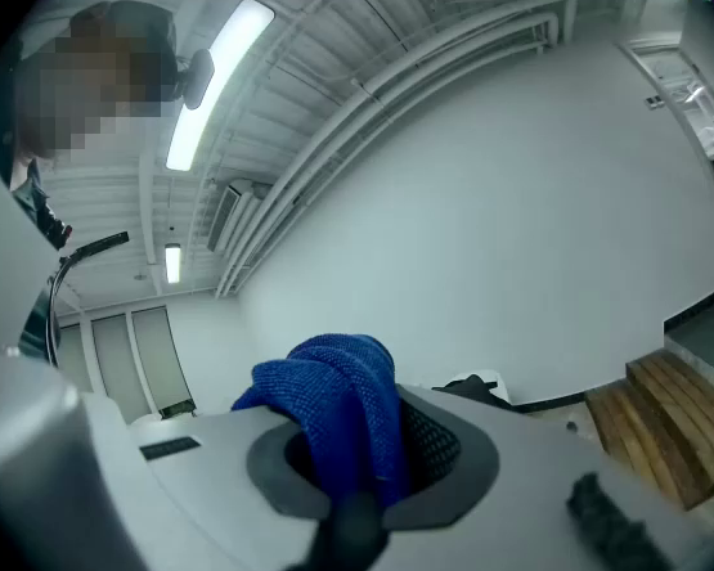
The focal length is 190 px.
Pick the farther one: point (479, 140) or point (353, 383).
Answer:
Point (479, 140) is deeper.
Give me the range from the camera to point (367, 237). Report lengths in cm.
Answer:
It's 169 centimeters away.
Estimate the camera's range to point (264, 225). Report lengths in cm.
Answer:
Estimated at 219 centimeters.
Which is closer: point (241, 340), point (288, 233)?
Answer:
Point (288, 233), I think.
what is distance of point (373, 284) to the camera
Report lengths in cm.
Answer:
Looks like 171 centimeters.
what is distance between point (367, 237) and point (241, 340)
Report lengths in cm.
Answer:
About 365 centimeters, straight-line.
